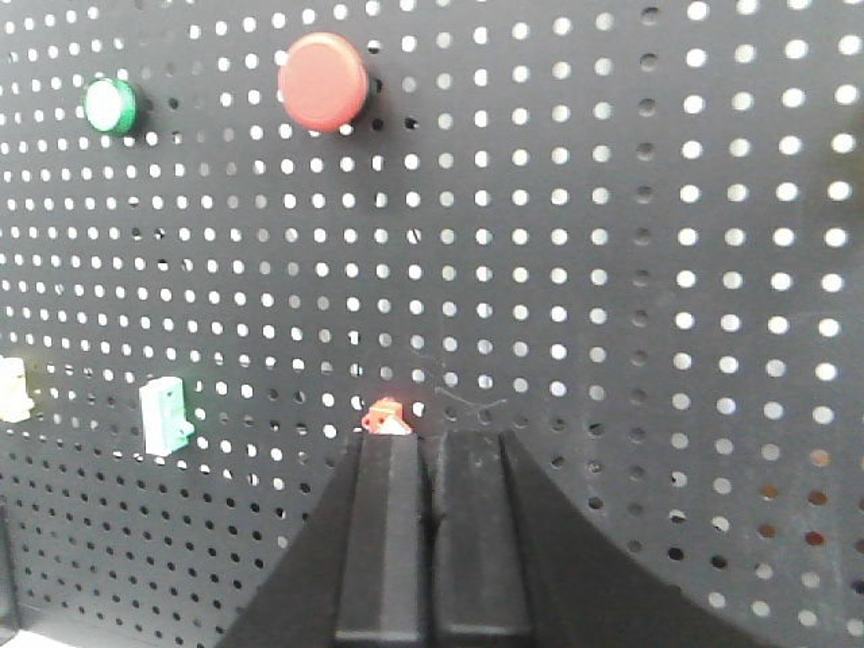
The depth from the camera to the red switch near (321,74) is 27 centimetres.
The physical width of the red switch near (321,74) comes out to 4 centimetres.
